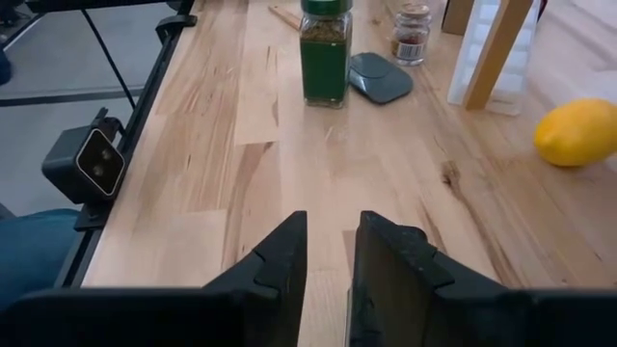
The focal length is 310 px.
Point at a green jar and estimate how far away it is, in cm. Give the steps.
Location: (324, 53)
Edge pixels: (301, 53), (350, 53)
Apparent size = 350 - 301 = 49 px
True size ≈ 4.5 cm
Distance = focal length * true size / apparent size = 310 * 4.5 / 49 = 28.5 cm
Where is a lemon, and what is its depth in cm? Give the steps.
Location: (576, 133)
Edge pixels: (575, 100), (575, 166)
Apparent size = 166 - 100 = 66 px
True size ≈ 5.1 cm
Distance = focal length * true size / apparent size = 310 * 5.1 / 66 = 24.0 cm
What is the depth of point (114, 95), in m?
1.851
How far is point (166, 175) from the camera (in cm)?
28.1
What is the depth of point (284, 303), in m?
0.061
